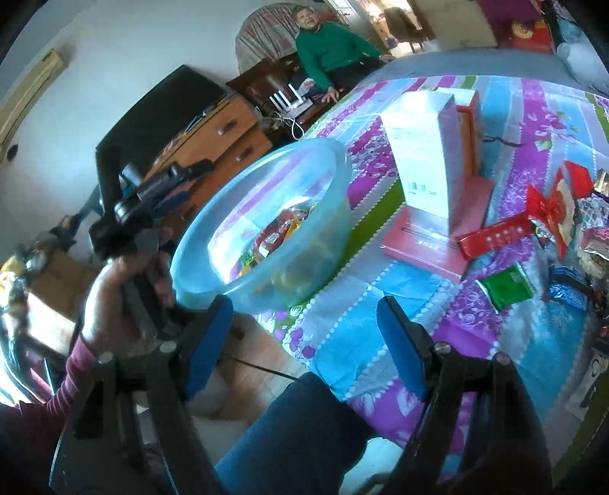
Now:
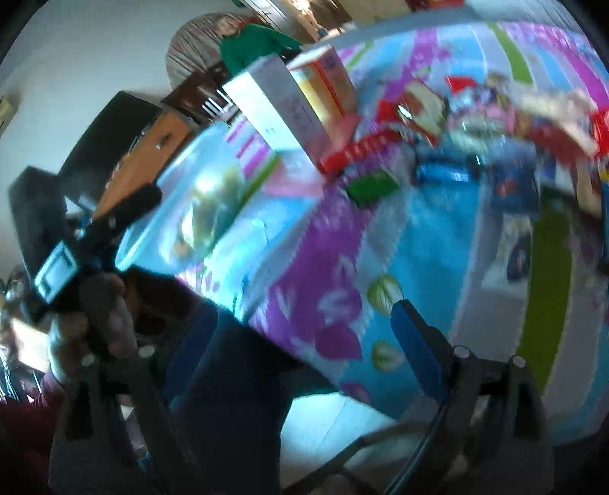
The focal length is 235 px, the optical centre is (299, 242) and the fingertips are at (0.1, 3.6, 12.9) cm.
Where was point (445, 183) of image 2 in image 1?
[566, 305]
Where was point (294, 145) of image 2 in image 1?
[441, 212]
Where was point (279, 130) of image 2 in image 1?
[432, 191]
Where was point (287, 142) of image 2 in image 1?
[433, 206]
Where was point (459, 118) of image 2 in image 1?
[591, 239]
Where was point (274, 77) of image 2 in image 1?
[452, 128]
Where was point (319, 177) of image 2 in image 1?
[453, 256]
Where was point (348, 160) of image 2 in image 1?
[487, 246]
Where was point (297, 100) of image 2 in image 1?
[459, 161]
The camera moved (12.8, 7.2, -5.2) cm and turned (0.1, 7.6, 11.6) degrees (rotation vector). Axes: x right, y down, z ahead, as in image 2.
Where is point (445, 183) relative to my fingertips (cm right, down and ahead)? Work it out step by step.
In image 1: (566, 305)
Lens distortion: too large to triangulate
Estimated depth ~ 20.7 cm
Right of the camera ~ 15.4 cm
Down from the camera ~ -6.2 cm
From the fingertips = (right, down, depth) - fingertips = (15.4, -6.2, 20.7) - (0.1, 3.6, 12.9) = (15.3, -9.8, 7.8) cm
If I closed now, would that point be between the fingertips? no
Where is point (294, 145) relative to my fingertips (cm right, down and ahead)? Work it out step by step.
In image 1: (441, 212)
Lens distortion: too large to triangulate
Estimated depth ~ 30.8 cm
Right of the camera ~ -0.7 cm
Down from the camera ~ -13.6 cm
From the fingertips = (right, down, depth) - fingertips = (-0.7, -13.6, 30.8) - (0.1, 3.6, 12.9) = (-0.8, -17.2, 17.9) cm
If I closed now, would that point be between the fingertips? no
